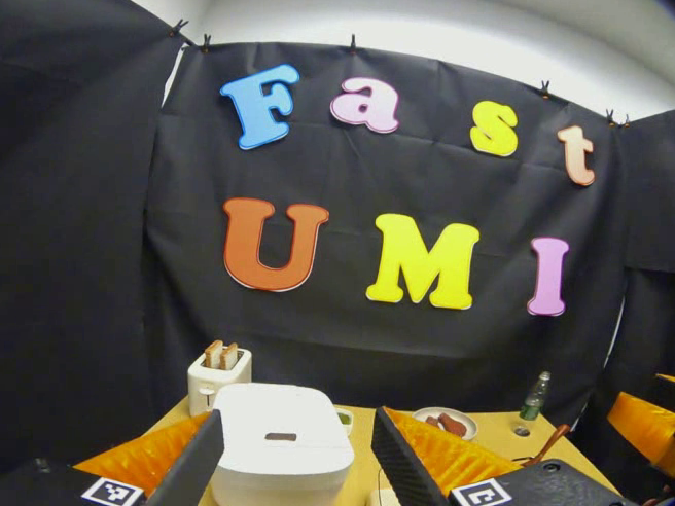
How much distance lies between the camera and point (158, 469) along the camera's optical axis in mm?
74

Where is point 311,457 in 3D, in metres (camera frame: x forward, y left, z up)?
(0.363, 0.030, -0.313)

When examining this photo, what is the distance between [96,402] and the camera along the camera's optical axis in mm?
636

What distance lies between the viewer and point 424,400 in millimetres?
922

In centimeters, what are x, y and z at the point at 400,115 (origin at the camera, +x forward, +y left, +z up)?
(93.8, -20.4, 49.0)

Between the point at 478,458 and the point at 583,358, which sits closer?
the point at 478,458

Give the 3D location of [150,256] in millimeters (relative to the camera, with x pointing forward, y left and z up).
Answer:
(886, 567, -5)

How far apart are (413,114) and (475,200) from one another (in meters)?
0.36

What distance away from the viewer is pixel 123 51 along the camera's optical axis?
61.6 cm

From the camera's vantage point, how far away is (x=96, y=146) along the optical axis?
636 mm

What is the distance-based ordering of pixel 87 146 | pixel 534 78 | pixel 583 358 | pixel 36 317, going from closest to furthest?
pixel 36 317
pixel 87 146
pixel 583 358
pixel 534 78

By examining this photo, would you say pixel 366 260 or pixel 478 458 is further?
pixel 366 260

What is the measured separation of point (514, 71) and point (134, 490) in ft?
4.89

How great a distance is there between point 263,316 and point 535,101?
1.28m

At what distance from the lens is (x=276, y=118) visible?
0.93m

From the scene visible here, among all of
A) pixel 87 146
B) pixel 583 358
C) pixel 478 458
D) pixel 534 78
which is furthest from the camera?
pixel 534 78

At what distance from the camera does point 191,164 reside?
89.8 cm

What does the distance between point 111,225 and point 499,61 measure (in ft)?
4.90

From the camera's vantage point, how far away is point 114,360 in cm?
73.3

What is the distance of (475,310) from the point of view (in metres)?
0.94

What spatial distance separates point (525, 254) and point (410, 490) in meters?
1.03

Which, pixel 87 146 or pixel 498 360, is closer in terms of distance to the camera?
pixel 87 146

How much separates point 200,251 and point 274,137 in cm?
44.7
